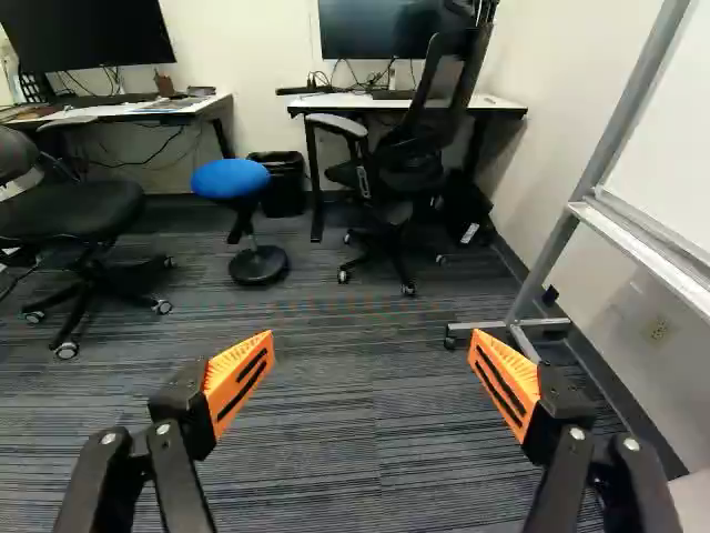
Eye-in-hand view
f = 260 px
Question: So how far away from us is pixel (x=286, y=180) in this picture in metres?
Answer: 1.84

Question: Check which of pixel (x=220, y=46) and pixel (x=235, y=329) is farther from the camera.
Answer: pixel (x=220, y=46)

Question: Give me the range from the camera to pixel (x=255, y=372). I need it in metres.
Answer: 0.17

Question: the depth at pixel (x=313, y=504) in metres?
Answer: 0.75

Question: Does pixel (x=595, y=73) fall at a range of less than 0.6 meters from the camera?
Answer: no

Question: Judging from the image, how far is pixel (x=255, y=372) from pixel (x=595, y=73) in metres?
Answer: 1.55

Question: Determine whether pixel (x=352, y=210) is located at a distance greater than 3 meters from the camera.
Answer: no

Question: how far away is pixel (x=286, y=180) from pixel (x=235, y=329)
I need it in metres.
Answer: 1.11

